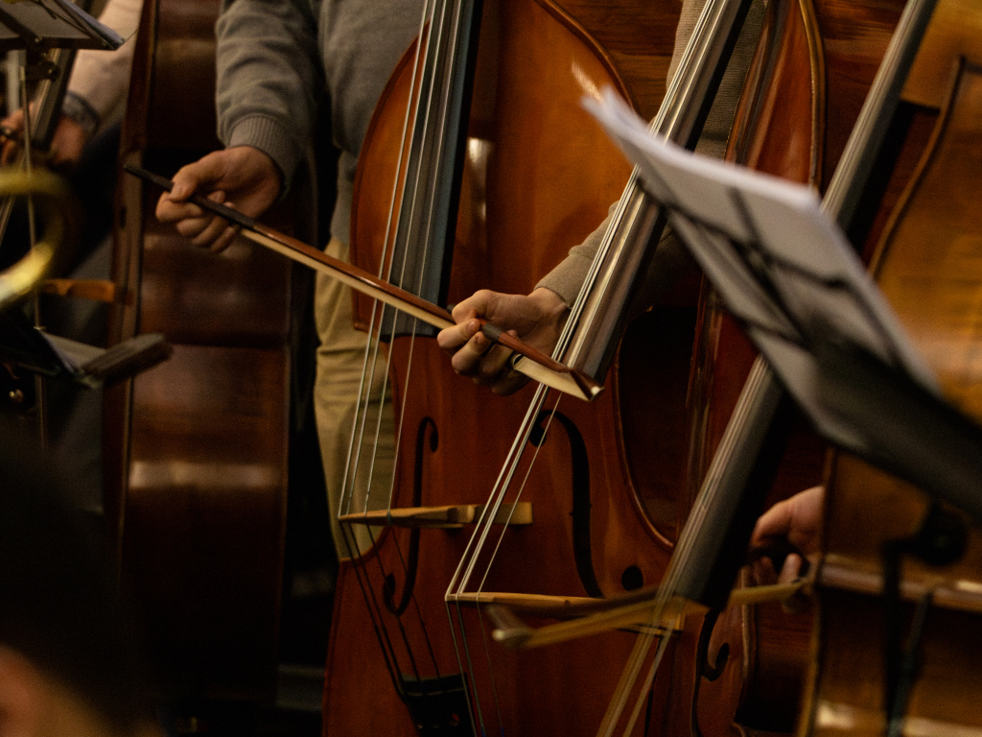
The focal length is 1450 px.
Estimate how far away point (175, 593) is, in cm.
214.7
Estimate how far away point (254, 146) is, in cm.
188.2
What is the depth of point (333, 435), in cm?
208.5
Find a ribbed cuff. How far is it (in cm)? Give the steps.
Pixel: (268, 144)
Edge pixels: (239, 121), (295, 164)
Size in the image = √((295 - 239)² + (164 - 121)²) = 71 px
True size ≈ 9.4 cm
Distance = focal length × true size / size in the image = 1450 × 9.4 / 71 = 192.0 cm
